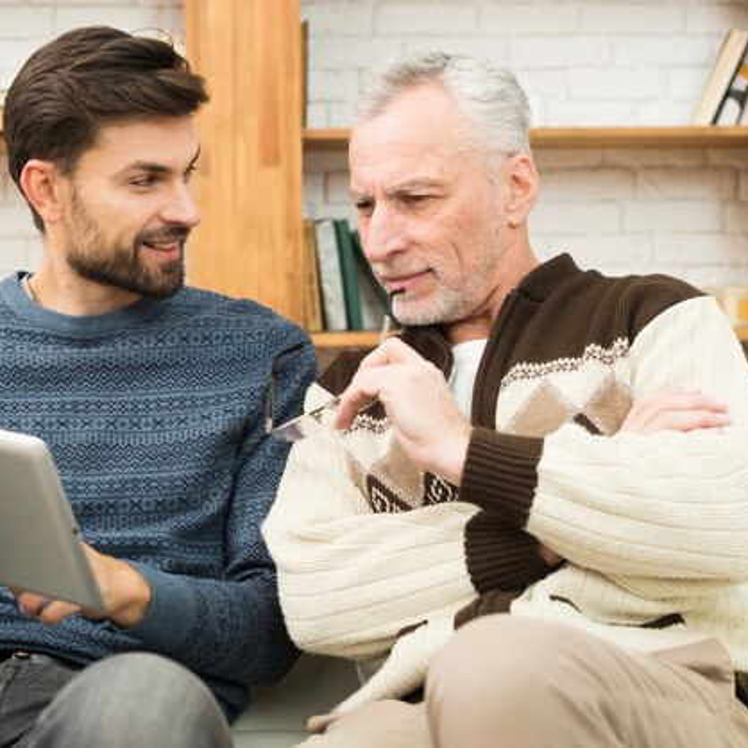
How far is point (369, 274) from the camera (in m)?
3.213
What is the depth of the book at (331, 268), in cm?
315.6
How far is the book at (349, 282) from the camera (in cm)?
316.0
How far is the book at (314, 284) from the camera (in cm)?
313.7
